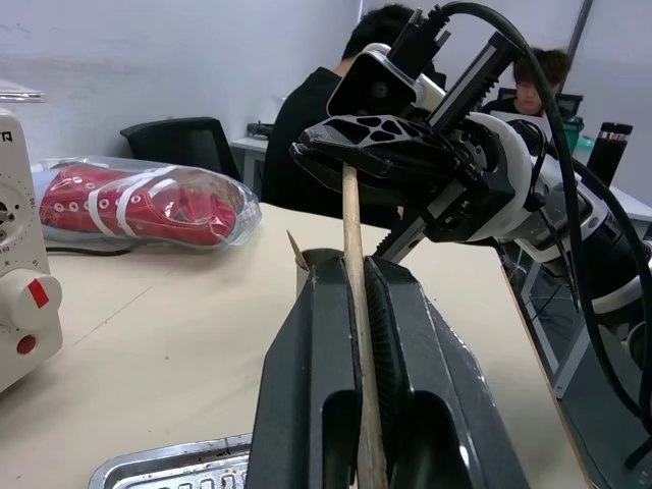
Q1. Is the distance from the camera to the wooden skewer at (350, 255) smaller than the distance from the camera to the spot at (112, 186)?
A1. yes

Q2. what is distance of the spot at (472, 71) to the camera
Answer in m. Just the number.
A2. 0.182

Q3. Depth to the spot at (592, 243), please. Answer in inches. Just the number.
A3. 10.4

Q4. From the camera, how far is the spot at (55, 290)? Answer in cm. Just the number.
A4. 26.4

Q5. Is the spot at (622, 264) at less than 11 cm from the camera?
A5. no

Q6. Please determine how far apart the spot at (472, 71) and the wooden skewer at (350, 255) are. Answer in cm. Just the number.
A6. 13.3

